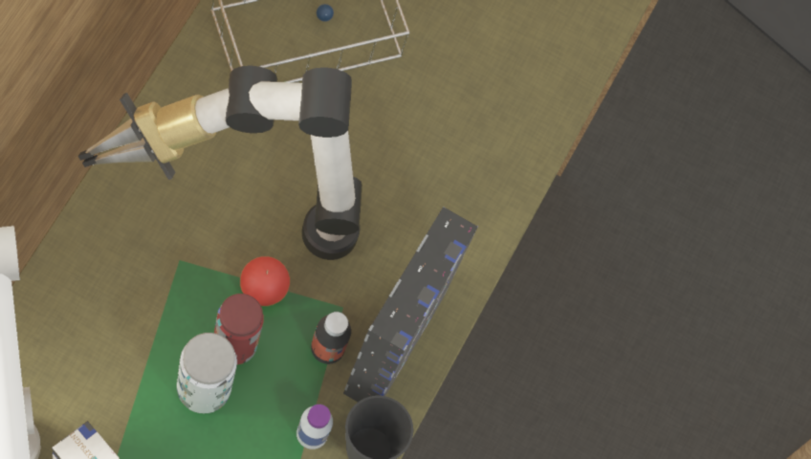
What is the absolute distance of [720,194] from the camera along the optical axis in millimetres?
4054

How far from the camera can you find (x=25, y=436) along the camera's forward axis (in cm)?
219.5

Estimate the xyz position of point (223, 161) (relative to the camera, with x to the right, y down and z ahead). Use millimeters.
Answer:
(-261, -98, 2898)

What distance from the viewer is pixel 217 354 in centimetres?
264.2

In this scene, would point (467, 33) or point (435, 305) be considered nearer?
point (435, 305)

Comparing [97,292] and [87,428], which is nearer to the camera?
[87,428]

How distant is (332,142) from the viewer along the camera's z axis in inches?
99.53

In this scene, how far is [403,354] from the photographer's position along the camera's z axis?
2556mm

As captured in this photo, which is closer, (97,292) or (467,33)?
(97,292)

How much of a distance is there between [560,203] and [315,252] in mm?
1226

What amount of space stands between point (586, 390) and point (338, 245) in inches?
45.24

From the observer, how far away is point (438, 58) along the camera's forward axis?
3008mm

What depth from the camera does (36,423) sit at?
107.08 inches

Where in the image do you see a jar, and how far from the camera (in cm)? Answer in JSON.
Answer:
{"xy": [240, 324], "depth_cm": 267.0}

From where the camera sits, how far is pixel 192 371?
262.8 centimetres

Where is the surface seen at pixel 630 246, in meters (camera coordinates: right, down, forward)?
(0.444, 0.033, 3.984)

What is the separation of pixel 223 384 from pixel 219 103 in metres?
0.373

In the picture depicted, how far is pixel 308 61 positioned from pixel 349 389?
485 mm
